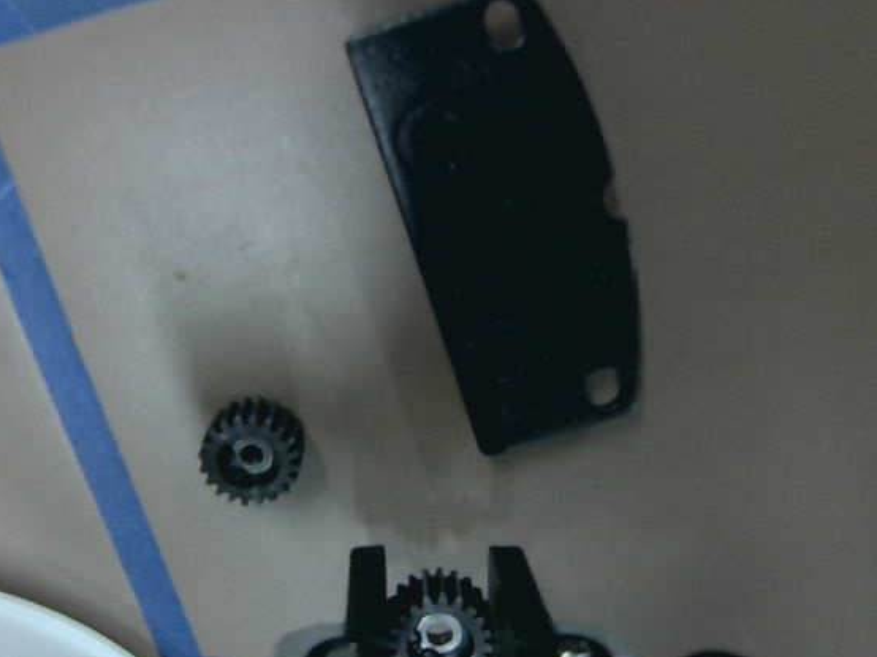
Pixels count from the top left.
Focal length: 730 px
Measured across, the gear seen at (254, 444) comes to 2 cm.
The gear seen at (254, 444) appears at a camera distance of 16 cm.
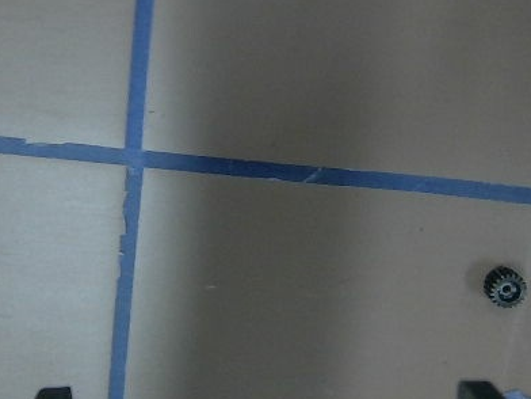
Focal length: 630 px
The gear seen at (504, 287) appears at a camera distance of 37 cm.
